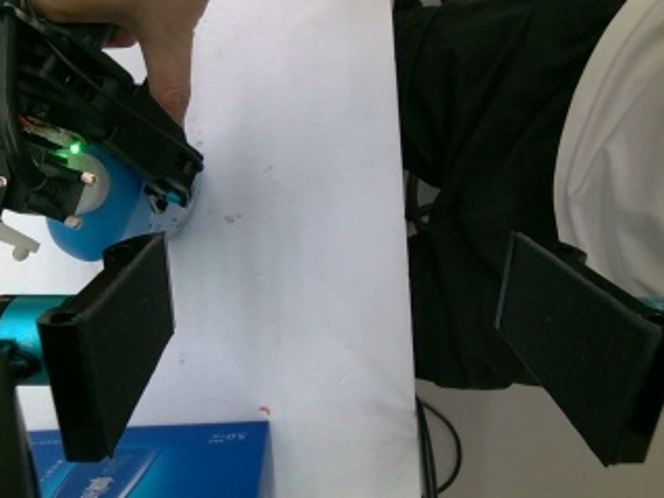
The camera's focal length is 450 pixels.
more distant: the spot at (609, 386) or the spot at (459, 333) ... the spot at (459, 333)
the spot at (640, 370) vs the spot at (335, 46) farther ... the spot at (335, 46)
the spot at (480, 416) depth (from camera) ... 1.140m
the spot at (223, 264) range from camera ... 0.420m
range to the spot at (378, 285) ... 0.432m
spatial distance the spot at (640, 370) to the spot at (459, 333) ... 0.411m
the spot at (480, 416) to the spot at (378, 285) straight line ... 0.863m
